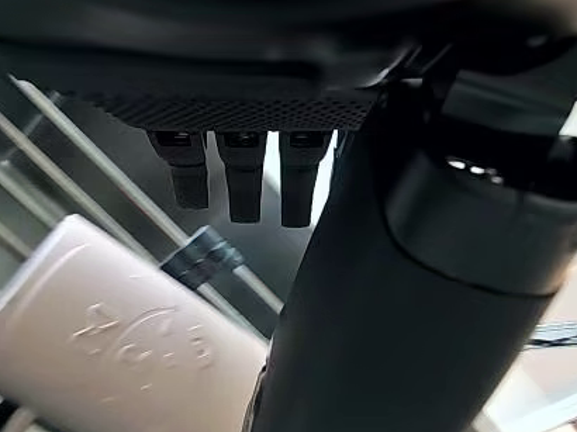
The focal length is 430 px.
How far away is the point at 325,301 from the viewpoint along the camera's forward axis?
0.076m

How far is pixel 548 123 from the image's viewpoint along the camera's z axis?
0.061 m

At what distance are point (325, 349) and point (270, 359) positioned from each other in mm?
23

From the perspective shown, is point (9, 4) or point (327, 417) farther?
point (327, 417)

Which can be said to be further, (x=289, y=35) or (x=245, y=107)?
(x=245, y=107)

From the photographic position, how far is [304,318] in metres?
0.081

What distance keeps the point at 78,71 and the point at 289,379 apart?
67 millimetres

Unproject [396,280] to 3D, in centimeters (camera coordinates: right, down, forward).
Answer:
(1.7, 1.0, 6.8)

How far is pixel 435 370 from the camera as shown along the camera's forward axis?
2.95 inches

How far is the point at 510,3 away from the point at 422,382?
60mm

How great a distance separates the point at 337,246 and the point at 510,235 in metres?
0.026

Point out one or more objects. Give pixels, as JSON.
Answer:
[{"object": "cup", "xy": [106, 345]}]

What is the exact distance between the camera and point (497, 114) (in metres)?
0.061

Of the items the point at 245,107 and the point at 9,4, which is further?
the point at 245,107

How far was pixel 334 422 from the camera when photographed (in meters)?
0.085

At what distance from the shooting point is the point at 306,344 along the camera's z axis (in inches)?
3.20

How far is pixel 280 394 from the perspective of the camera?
0.089 meters

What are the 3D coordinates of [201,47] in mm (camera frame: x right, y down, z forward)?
(-11, -21, 53)
